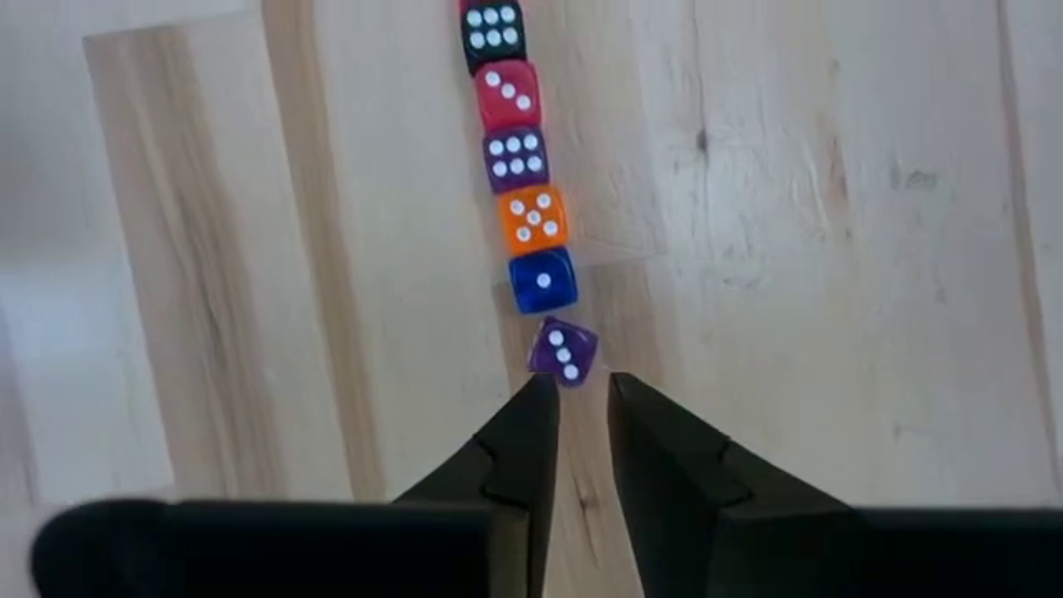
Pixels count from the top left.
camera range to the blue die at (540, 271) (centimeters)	12
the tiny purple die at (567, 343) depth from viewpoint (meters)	0.12
